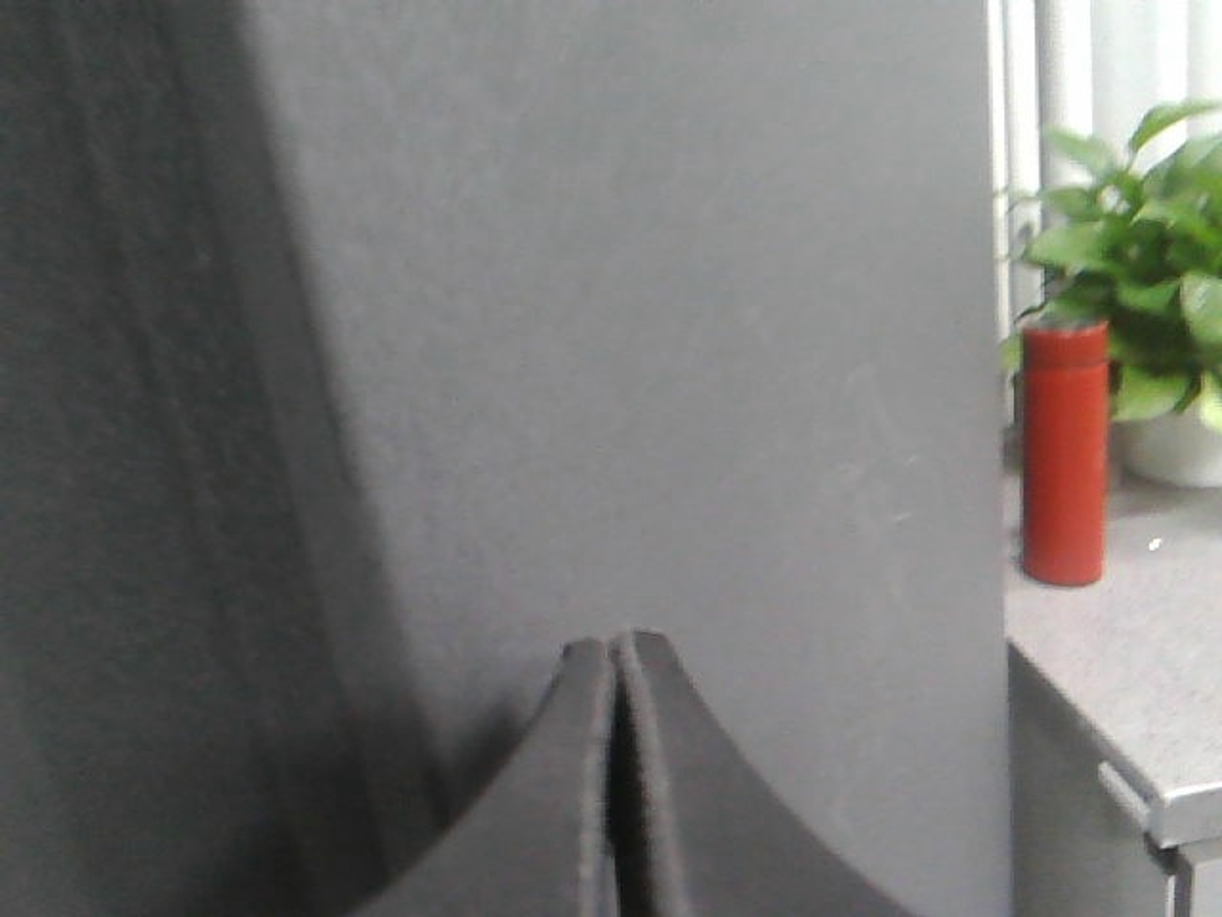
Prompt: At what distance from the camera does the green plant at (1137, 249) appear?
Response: 837 millimetres.

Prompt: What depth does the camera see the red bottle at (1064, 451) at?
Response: 724 millimetres.

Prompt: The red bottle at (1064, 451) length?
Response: 207 millimetres.

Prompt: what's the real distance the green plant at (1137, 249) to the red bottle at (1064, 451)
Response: 242 millimetres.

